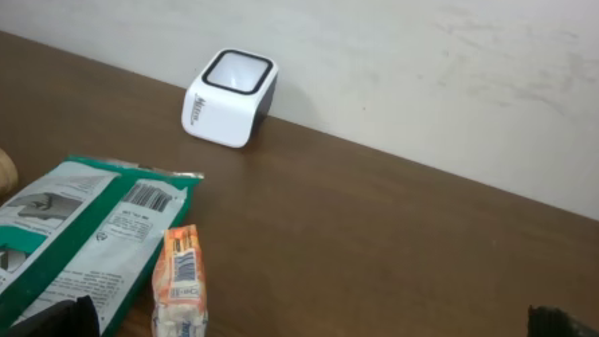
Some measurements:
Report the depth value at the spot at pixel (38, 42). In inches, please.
approximately 29.0 in

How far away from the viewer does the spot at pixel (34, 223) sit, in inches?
approximately 12.9 in

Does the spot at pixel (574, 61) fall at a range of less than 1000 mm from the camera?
yep

